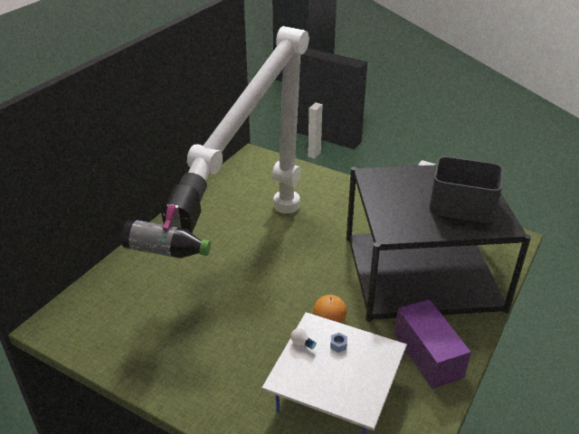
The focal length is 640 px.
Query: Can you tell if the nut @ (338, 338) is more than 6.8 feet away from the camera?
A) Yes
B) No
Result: B)
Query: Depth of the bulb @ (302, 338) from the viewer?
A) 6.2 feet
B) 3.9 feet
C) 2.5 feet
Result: B)
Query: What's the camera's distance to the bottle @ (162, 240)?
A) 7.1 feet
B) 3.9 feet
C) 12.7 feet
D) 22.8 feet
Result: B)
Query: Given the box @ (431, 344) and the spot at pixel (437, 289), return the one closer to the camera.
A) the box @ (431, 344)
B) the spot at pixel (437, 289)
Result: A)
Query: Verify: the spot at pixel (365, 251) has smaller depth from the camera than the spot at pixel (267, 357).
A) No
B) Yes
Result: A)
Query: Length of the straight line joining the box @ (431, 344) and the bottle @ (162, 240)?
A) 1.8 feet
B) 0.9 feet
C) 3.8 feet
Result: A)
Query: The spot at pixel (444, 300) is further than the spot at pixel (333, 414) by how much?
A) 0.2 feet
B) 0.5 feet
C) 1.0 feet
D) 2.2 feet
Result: C)
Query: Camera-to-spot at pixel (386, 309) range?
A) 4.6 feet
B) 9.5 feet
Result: A)
